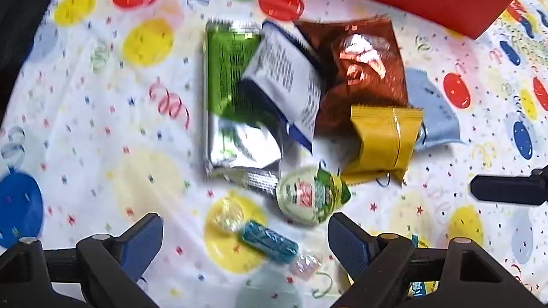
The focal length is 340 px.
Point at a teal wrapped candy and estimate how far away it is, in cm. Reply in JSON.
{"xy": [268, 240], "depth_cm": 18.7}
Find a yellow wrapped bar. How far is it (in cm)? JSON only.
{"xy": [384, 145], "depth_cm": 20.1}
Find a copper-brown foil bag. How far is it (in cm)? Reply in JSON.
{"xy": [361, 65], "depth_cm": 20.6}
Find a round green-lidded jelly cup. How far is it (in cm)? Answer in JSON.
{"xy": [305, 194], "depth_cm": 19.3}
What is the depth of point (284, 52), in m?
0.220
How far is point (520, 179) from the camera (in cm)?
15.0
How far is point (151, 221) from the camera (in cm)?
12.9
